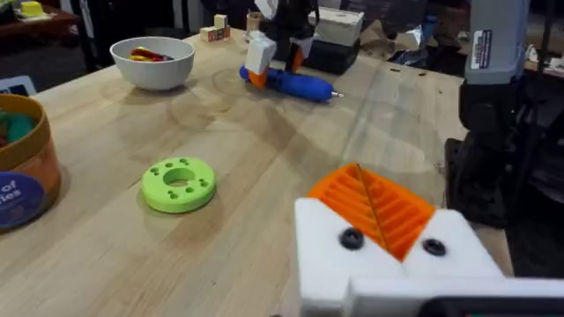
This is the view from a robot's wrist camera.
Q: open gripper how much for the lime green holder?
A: roughly 8.5cm
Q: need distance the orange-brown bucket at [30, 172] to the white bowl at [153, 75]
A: roughly 30.2cm
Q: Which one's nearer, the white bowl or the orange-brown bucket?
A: the orange-brown bucket
